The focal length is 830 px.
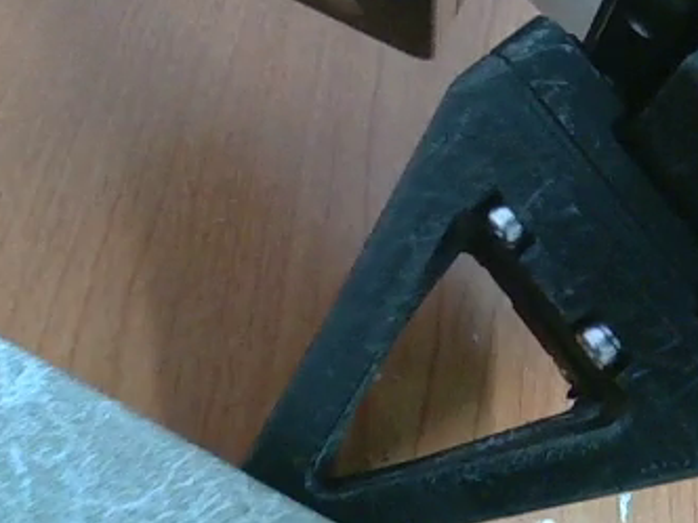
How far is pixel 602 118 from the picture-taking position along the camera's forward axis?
4.34 inches

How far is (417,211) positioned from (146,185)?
6.8 cm

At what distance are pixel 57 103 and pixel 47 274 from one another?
38 mm

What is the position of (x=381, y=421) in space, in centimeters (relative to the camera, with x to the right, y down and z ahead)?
(0.6, 3.1, 16.0)

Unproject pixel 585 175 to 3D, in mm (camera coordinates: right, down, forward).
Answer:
(32, -12, 110)

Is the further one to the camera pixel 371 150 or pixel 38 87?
pixel 371 150

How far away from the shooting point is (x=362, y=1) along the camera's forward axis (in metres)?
0.15

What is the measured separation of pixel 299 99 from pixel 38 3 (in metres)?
0.06

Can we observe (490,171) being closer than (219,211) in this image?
Yes

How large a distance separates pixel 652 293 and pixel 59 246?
0.10 metres

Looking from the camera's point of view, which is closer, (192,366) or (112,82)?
(192,366)

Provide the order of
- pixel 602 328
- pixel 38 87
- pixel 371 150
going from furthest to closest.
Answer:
pixel 371 150, pixel 38 87, pixel 602 328

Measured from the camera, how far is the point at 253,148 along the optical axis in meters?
0.18

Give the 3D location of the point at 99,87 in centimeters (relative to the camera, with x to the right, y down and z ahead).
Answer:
(-5.1, -3.5, 17.1)

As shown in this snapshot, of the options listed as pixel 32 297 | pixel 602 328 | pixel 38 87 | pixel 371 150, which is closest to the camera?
pixel 602 328

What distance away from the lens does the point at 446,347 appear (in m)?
0.18

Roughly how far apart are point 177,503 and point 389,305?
0.133 ft

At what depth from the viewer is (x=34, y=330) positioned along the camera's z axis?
139mm

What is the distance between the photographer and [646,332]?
0.11 metres

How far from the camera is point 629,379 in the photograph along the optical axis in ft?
0.36

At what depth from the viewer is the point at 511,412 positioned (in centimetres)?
17.5

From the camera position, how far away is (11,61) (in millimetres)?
165

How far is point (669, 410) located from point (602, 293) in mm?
18
